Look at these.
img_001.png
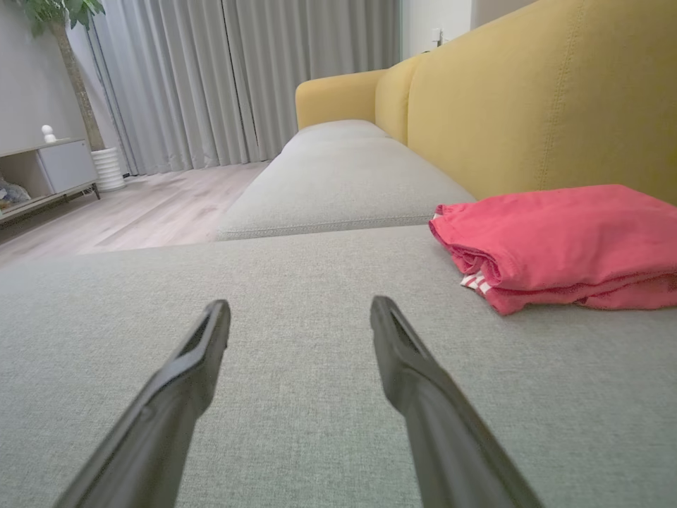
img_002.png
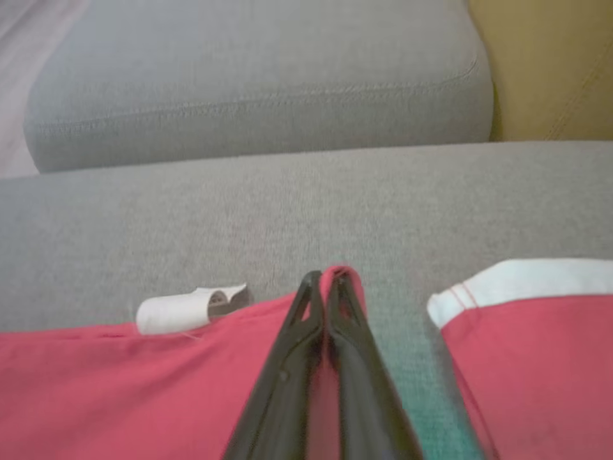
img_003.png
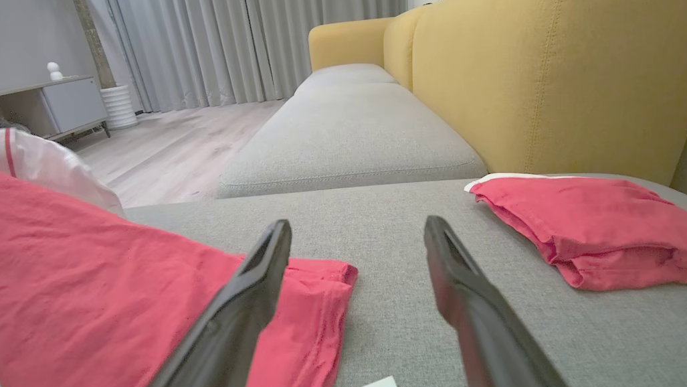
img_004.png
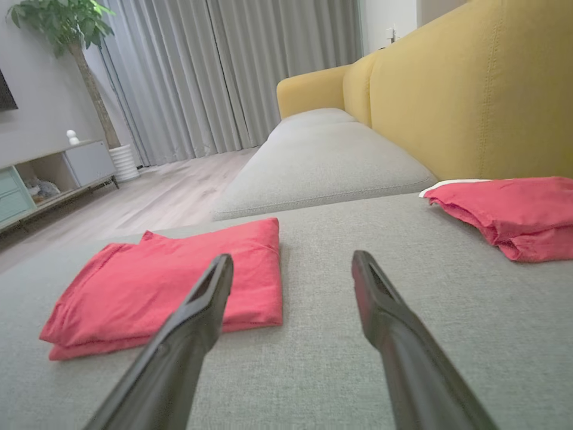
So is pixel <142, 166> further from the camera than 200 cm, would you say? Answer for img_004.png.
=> yes
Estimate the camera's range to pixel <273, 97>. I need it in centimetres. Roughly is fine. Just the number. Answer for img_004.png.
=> 351
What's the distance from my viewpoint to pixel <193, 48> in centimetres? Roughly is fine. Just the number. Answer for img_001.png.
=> 322
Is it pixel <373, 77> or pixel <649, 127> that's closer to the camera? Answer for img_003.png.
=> pixel <649, 127>
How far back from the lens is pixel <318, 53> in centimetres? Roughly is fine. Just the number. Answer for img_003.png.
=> 265
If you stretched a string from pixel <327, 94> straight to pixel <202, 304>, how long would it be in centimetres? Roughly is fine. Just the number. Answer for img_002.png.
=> 24
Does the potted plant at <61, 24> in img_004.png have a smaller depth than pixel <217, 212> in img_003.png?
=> no
